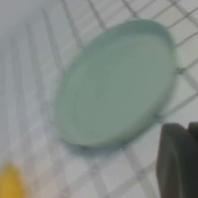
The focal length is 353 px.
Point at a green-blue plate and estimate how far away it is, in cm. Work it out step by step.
Location: (117, 84)
Endpoints: (58, 131), (173, 43)
Span in pixels = √((173 − 58)² + (131 − 43)²) = 145 px
Physical span ≈ 17.3 cm
Depth = focal length × physical span / span in pixels = 353 × 17.3 / 145 = 42.1 cm
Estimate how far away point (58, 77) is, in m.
0.558
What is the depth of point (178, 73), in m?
0.387
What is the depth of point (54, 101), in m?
0.488
